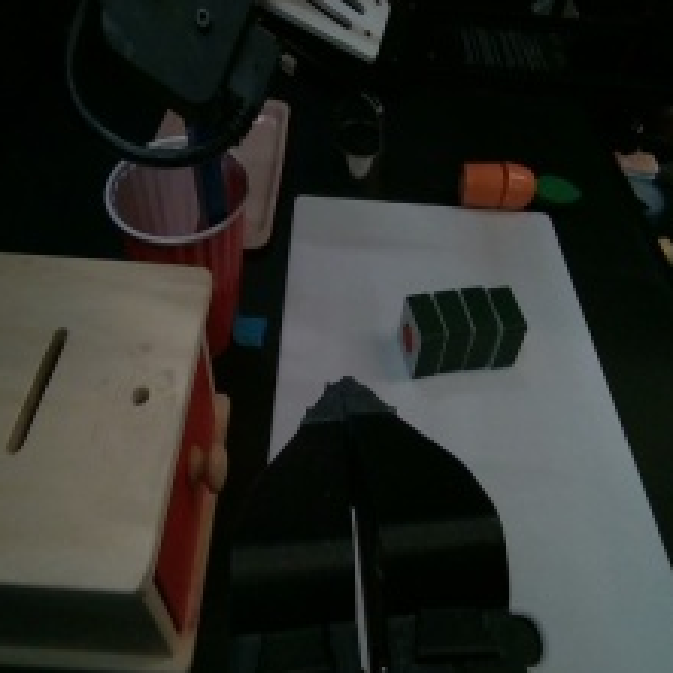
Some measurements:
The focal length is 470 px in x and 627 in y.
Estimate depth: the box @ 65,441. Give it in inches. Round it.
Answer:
approximately 9 in
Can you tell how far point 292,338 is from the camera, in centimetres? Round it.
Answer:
approximately 38 cm
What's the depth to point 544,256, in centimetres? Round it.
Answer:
approximately 45 cm
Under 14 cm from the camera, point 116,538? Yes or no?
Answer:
no
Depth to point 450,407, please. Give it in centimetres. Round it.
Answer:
approximately 35 cm
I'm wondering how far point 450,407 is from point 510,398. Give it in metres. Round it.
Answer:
approximately 0.05 m
